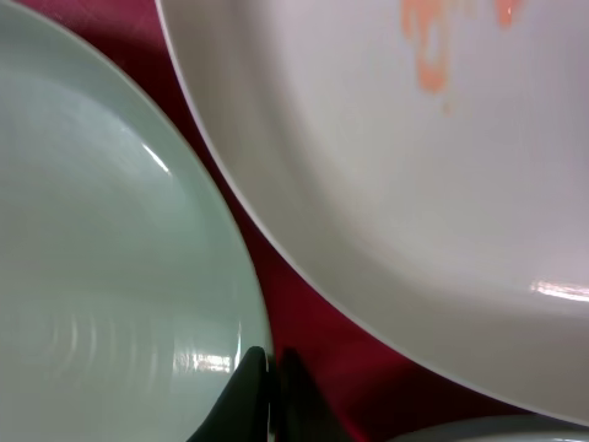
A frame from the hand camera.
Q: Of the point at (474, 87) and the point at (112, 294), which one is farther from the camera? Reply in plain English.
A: Of the point at (112, 294) and the point at (474, 87), the camera is farther from the point at (112, 294).
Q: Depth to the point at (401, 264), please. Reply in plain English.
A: The range from the camera to the point at (401, 264) is 3.9 in.
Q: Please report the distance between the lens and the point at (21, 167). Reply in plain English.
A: The point at (21, 167) lies at roughly 4.5 in from the camera.
